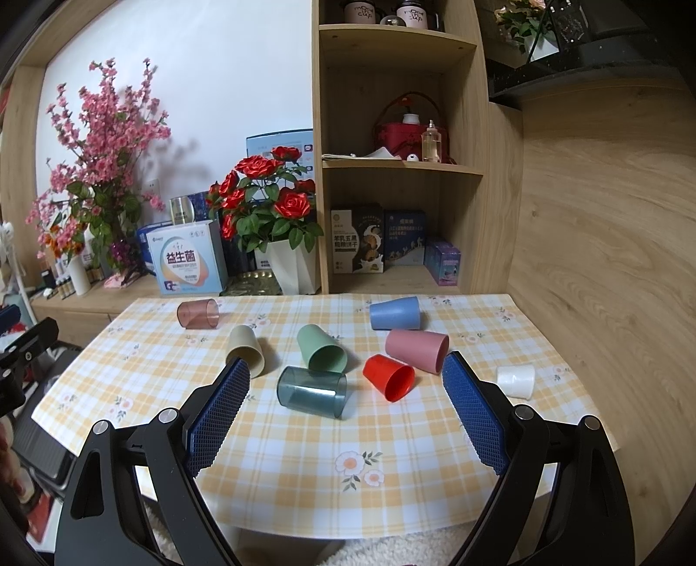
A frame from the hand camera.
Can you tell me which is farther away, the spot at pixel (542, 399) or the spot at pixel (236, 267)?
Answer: the spot at pixel (236, 267)
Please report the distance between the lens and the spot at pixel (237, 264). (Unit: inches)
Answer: 36.8 inches
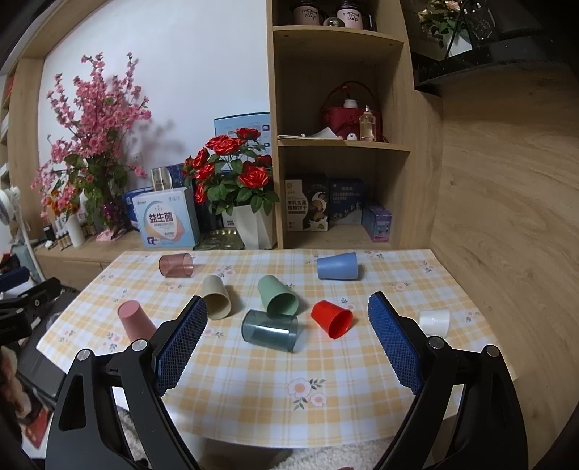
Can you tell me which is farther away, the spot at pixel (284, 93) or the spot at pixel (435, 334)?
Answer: the spot at pixel (284, 93)
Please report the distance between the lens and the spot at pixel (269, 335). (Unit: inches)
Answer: 14.5 inches
